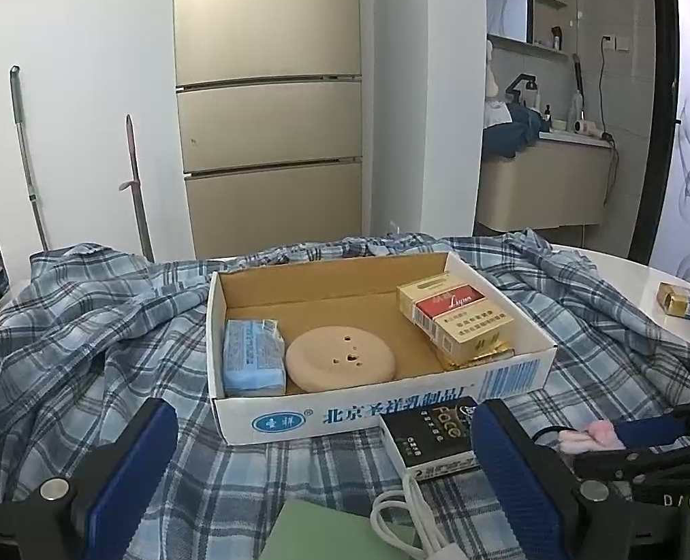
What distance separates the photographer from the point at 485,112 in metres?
1.391

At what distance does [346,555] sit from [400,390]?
105 millimetres

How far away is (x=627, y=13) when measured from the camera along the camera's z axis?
141.1 cm

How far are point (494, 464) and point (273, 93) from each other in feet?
3.726

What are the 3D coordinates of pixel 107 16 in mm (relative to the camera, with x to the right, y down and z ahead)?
(-872, -1000, 1152)

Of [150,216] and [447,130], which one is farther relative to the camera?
[150,216]

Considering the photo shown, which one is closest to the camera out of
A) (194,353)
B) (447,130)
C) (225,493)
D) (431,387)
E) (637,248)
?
(225,493)

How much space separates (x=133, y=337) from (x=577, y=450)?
1.144ft

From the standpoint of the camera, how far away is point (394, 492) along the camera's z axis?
203 millimetres

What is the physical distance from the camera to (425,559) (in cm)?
16.0

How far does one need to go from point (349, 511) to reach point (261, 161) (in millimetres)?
1061

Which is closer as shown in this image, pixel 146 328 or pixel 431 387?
pixel 431 387

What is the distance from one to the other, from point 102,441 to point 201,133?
99.4 centimetres

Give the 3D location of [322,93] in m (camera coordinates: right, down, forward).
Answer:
(-0.059, -0.524, 1.094)

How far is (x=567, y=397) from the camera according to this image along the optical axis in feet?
0.928

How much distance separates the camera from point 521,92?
67.37 inches

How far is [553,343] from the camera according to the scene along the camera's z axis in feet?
0.911

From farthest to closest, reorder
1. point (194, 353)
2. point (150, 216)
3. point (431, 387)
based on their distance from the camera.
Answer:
point (150, 216) → point (194, 353) → point (431, 387)

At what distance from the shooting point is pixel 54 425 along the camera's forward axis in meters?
0.223

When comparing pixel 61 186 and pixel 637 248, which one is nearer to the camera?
pixel 61 186

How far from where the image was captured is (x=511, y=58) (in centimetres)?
170.8

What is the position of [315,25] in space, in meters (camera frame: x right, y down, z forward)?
(-0.075, -0.704, 1.001)

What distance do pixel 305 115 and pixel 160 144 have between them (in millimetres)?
689
